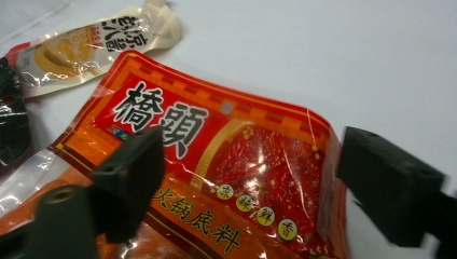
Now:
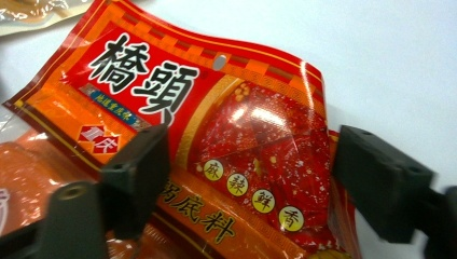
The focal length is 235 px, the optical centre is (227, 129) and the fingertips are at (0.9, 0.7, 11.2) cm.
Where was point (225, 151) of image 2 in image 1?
[236, 177]
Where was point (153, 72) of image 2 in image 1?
[167, 112]
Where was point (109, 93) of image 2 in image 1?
[131, 131]
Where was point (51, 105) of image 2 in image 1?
[85, 145]
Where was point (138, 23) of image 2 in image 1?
[153, 72]
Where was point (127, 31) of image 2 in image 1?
[144, 80]
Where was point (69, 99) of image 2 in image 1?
[99, 139]
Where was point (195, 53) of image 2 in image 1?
[203, 96]
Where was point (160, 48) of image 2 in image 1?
[171, 91]
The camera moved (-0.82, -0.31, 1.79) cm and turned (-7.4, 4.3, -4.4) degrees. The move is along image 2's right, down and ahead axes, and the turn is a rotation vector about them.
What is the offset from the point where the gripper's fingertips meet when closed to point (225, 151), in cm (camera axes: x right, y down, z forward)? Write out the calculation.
In image 1: (236, 177)
Lens distortion: small
Without the rotation = (236, 177) rotated by (7.4, -4.3, 4.4) degrees = (216, 146)
Parallax in x = 216 - 225 = -9 px, too small to triangulate
Estimated depth ≈ 9.8 cm
Right of the camera = (x - centre x) × depth / focal length = (225 - 227) × 9.8 / 235 = -0.1 cm
Down from the camera = (y - centre y) × depth / focal length = (151 - 129) × 9.8 / 235 = 0.9 cm
From the fingertips = (right, down, depth) - fingertips = (-0.1, 0.9, 9.8) - (0.9, 0.7, 11.2) = (-1.0, 0.2, -1.4) cm
Between the fingers? yes
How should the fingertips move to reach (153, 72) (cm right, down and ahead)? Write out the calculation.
In image 1: (167, 112)
Lens distortion: small
Without the rotation = (167, 112) rotated by (7.4, -4.3, 4.4) degrees = (149, 75)
Parallax in x = 149 - 153 = -4 px, too small to triangulate
Estimated depth ≈ 12.3 cm
Right of the camera = (x - centre x) × depth / focal length = (153 - 227) × 12.3 / 235 = -3.9 cm
Down from the camera = (y - centre y) × depth / focal length = (72 - 129) × 12.3 / 235 = -3.0 cm
From the fingertips = (right, down, depth) - fingertips = (-3.9, -3.0, 12.3) - (0.9, 0.7, 11.2) = (-4.8, -3.7, 1.1) cm
Between the fingers? no
